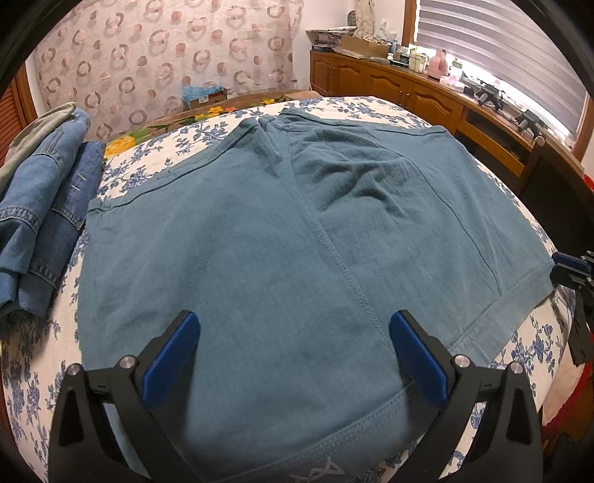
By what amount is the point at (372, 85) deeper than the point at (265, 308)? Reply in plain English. The distance from the camera to the point at (372, 85) exceeds that to the point at (265, 308) by 43.3 in.
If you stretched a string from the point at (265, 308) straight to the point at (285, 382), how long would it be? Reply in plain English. The real-world distance between the point at (265, 308) and the point at (285, 382) is approximately 1.5 in.
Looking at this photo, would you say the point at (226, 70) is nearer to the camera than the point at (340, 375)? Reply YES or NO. NO
